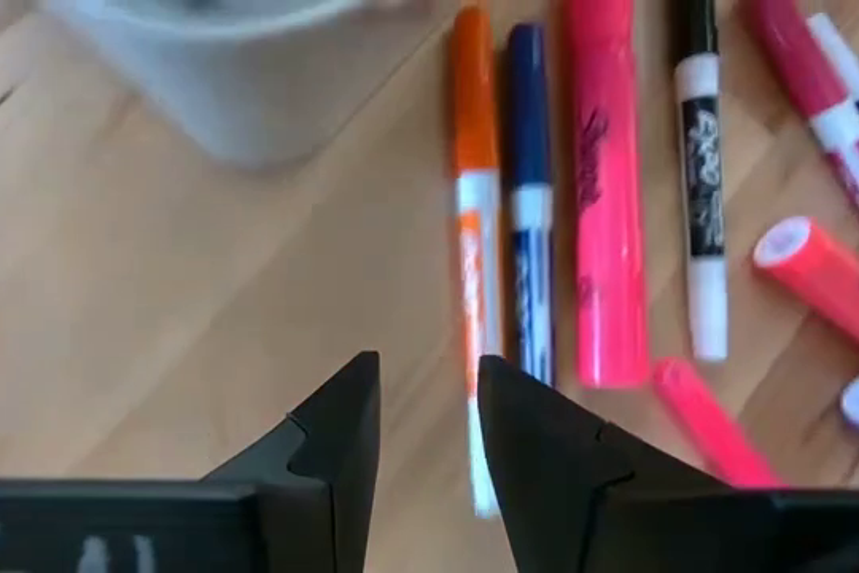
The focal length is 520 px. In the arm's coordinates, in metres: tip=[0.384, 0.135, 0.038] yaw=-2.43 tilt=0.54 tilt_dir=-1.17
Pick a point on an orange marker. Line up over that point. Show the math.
Orange marker: pixel (471, 239)
Spot straight below the gripper: (410, 381)
Gap right in the image ≈ 0.014 m
Gap up in the image ≈ 0.037 m
Image right, in the arm's axes = (cos(yaw), sin(yaw)) = (cos(-2.43), sin(-2.43)) = (-0.757, -0.653)
Image up, in the arm's axes = (-sin(yaw), cos(yaw)) = (0.653, -0.757)
Move = gap right · image right + gap up · image up = 0.014 · (-0.757, -0.653) + 0.037 · (0.653, -0.757) = (0.014, -0.037) m
Target = tip + move = (0.384, 0.135) + (0.014, -0.037) = (0.398, 0.098) m
Distance to move = √(0.014² + (-0.037)²) = 0.040 m
Lined up before the move (within 0.02 m)? 0.040 ≥ 0.02, so no
